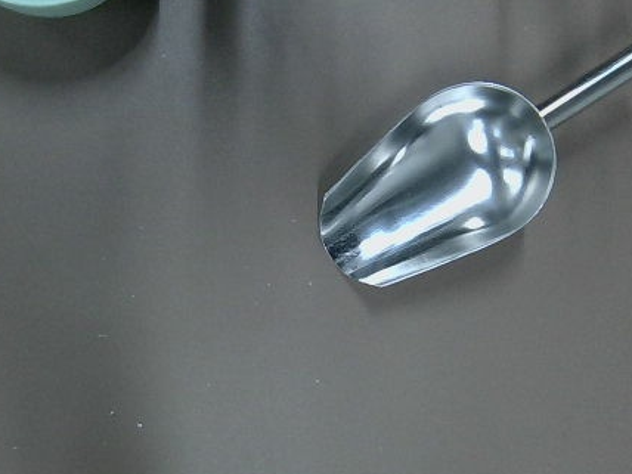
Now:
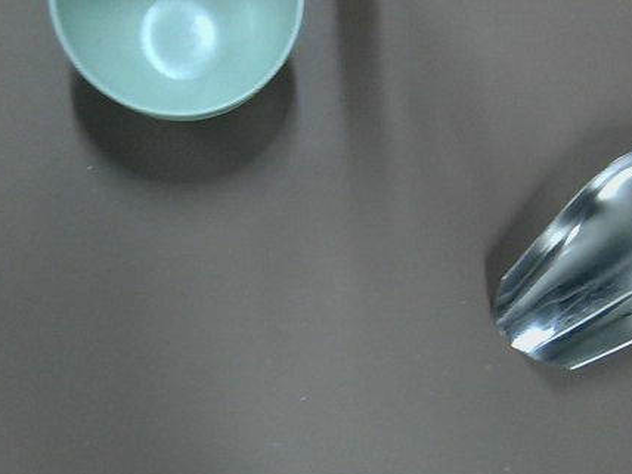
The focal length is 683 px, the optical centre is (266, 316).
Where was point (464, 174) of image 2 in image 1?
[308, 100]
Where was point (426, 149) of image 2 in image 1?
[274, 73]
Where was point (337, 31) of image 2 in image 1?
out of view
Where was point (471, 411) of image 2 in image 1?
[291, 322]
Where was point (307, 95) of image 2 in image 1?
[168, 10]
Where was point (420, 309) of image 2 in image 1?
[252, 222]
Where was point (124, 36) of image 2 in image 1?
out of view
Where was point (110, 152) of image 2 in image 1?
out of view
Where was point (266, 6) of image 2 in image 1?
out of view
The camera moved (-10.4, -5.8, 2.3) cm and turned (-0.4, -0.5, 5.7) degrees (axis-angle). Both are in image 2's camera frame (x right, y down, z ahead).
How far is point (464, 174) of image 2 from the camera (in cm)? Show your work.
In image 1: (308, 100)
Lens distortion: small
Corrected for the turn = (308, 100) rotated by (0.4, 0.5, -5.7) degrees = (292, 91)
Shift in x = 292 - 464 = -172 px
Pixels from centre = 292 - 266 = 26 px
Depth = (focal length * move right - pixels from centre * move ahead) / shift = (683 * (-10.4) - 26 * 2.3) / (-172) = (-7103.2 - 59.8) / (-172) = -7163 / (-172) = 41.6 cm
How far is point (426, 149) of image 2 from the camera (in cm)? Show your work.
In image 1: (274, 73)
Lens distortion: small
Corrected for the turn = (274, 73) rotated by (0.4, 0.5, -5.7) degrees = (256, 68)
Shift in x = 256 - 426 = -170 px
Pixels from centre = 256 - 266 = -10 px
Depth = (focal length * move right - pixels from centre * move ahead) / shift = (683 * (-10.4) - (-10) * 2.3) / (-170) = (-7103.2 - (-23)) / (-170) = -7080.2 / (-170) = 41.6 cm
